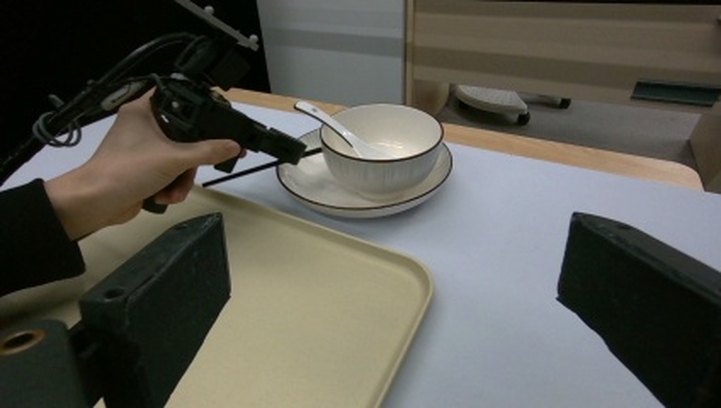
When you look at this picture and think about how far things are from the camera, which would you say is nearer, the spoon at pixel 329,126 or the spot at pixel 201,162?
the spot at pixel 201,162

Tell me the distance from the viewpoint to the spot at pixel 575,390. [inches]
approx. 8.4 in

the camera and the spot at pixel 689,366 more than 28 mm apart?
yes

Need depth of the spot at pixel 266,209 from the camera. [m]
approx. 0.347 m

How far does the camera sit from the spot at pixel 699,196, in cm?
approx. 35.4 cm

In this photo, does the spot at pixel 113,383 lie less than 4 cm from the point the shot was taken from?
no

